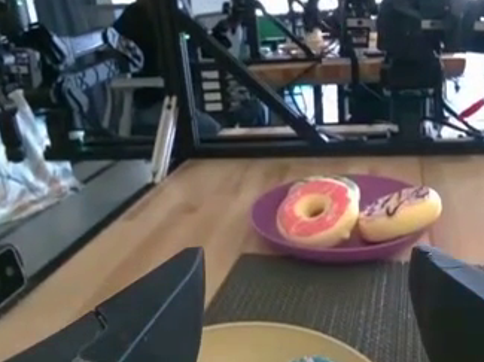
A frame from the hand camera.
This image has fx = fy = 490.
<question>How far does the arm still need to advance before the fingertips are even with the yellow plate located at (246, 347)? Use centimeters.</question>
<answer>18.0 centimetres.</answer>
<question>what in-plane offset gets the end effector aligned with the yellow plate in the wrist cam view
Use centimeters.</question>
<answer>2.7 centimetres to the left, then 16.0 centimetres down.</answer>
<question>You're trying to reach the larger donut located at (319, 210). Move left or right?</question>
<answer>Right.</answer>
<question>Determine the axial distance between the fingertips and the larger donut located at (319, 210). Use centimeters.</question>
<answer>36.3 centimetres.</answer>
